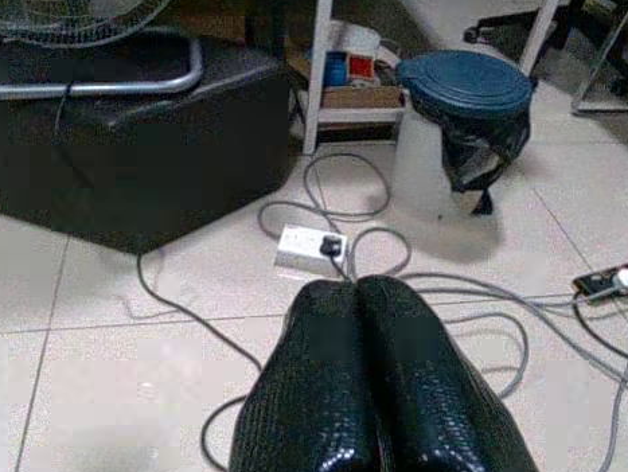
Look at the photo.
1. Pick the nearer of the spot at 422,373 and the spot at 92,355.
A: the spot at 92,355 B: the spot at 422,373
B
2. Depth estimate for the spot at 514,260, please.
A: 4090mm B: 640mm C: 1188mm D: 2204mm
C
3. Judging from the image, how far is the spot at 531,381 from the spot at 16,127?
A: 2009mm B: 1015mm C: 2827mm D: 1428mm
B
4. What depth would a depth sensor at the camera report for the spot at 16,127?
A: 944mm B: 3593mm C: 1842mm D: 484mm
A
5. Is distance camera to the spot at 531,381 smaller than 590mm?
A: Yes B: No
B
6. How far apart are the spot at 277,244 and the spot at 422,373 in real space, point to point?
A: 1819mm B: 2995mm C: 1105mm D: 4932mm
C
7. Could you estimate how far the spot at 209,170 is from the camera?
A: 1090mm B: 244mm C: 515mm
A
